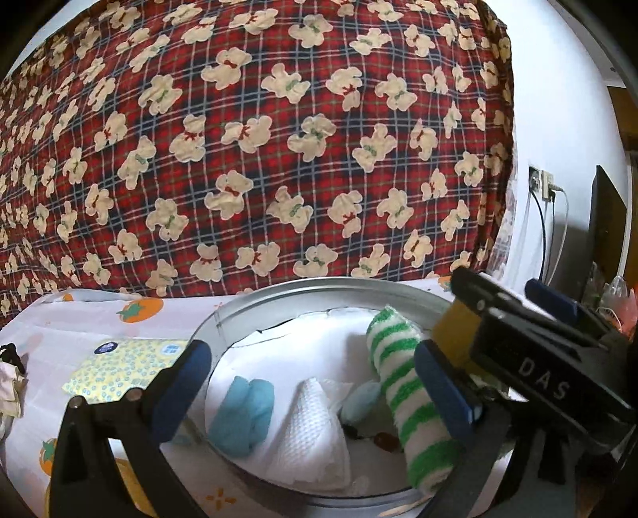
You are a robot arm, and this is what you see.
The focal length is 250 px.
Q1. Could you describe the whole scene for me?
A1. A black gripper reaches over a round metal container with rolled and folded cloths inside, set on a white surface printed with orange fruit. A yellowish patterned packet lies to the left, and a red plaid fabric covered in cream bear shapes fills the background. On the right, cables are plugged into a white wall.

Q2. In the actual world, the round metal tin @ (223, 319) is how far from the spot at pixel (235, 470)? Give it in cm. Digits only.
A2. 16.7

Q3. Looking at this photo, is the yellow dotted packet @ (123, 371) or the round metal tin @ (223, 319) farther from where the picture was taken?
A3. round metal tin

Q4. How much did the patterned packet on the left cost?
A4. Can't tell from a photo.

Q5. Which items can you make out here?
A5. I can see a round metal container holding several cloths, a patterned yellowish packet, a red plaid fabric with bear shapes, a wall socket with cables, and parts of a black gripper.

